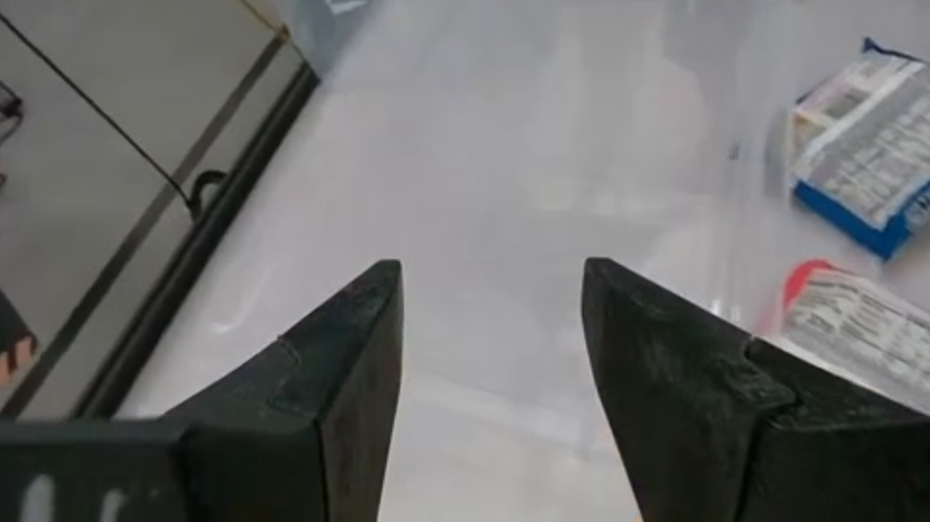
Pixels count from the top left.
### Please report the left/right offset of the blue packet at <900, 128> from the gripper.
Right 0.262 meters.

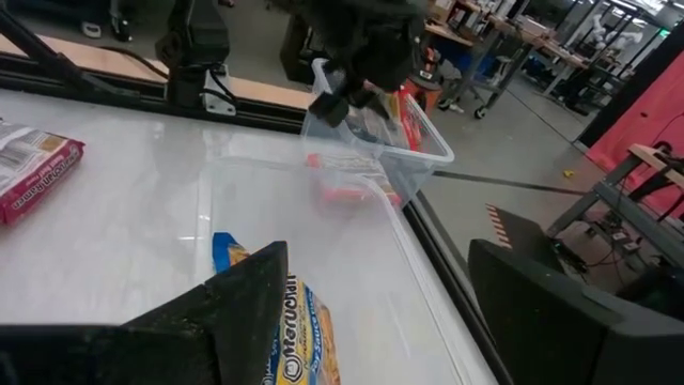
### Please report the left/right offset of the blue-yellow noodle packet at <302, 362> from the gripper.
Left 0.044 meters.

